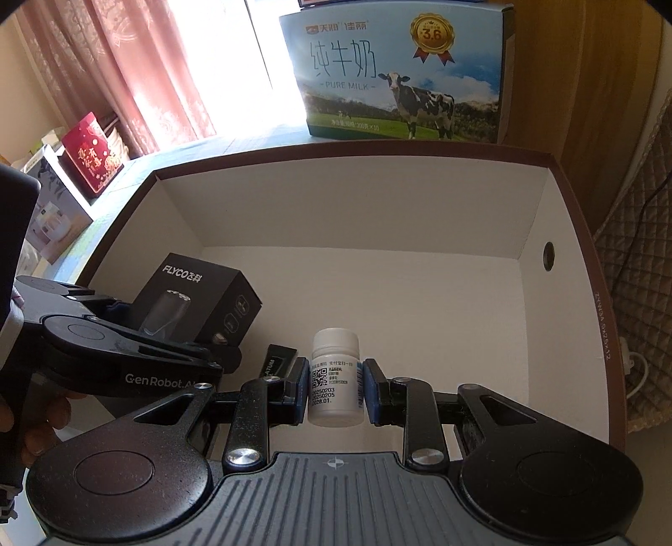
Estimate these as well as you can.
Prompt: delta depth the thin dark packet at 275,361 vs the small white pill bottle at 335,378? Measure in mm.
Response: 123 mm

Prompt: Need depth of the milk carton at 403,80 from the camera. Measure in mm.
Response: 291 mm

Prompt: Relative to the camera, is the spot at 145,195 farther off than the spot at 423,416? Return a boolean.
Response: true

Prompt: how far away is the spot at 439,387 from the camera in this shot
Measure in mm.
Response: 214 mm

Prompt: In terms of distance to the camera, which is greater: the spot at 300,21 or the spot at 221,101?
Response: the spot at 221,101

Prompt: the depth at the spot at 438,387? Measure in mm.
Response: 215 mm

